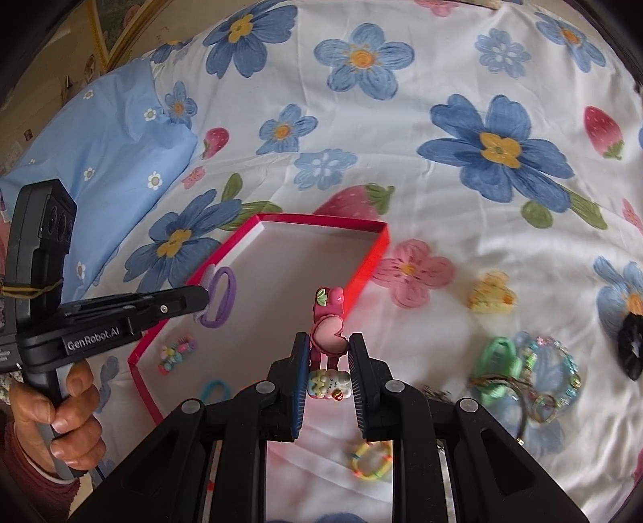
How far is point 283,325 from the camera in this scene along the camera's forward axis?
0.231 metres

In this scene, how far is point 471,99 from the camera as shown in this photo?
0.300 meters

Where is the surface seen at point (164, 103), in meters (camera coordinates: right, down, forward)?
(-0.532, -0.564, 0.534)

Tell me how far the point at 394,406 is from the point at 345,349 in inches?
1.97

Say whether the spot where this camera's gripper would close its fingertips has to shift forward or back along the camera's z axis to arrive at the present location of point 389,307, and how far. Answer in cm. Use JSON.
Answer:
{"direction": "forward", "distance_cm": 8.6}

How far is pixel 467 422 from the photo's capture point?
5.4cm

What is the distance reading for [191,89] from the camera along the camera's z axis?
469 millimetres

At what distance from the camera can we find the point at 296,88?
0.402m

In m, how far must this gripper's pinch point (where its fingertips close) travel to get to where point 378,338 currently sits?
0.083

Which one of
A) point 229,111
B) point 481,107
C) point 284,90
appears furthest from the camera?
point 229,111

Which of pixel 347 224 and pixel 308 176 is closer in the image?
pixel 347 224

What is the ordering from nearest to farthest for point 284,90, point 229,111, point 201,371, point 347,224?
1. point 201,371
2. point 347,224
3. point 284,90
4. point 229,111

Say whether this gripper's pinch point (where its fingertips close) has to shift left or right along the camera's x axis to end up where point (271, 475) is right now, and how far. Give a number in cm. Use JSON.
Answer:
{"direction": "left", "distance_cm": 4.1}

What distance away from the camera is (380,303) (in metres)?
0.221

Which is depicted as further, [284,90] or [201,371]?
[284,90]

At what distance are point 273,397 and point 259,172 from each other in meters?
0.456

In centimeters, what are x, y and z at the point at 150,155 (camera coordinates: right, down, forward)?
(-49.0, -33.4, 49.8)

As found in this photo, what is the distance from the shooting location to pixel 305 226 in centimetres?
31.8

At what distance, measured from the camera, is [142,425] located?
0.168m

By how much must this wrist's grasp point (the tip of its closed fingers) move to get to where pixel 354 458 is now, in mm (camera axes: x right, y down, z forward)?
(18, 87, 5)

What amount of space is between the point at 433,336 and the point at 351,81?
1.468ft

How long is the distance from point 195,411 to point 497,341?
0.199 meters

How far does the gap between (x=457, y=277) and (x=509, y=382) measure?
4.40 inches

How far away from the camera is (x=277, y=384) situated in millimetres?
79

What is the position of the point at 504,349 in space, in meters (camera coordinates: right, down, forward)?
(0.139, 0.057, 0.150)

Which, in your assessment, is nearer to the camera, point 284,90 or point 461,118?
point 461,118

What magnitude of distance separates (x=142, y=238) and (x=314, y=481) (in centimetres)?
57.3
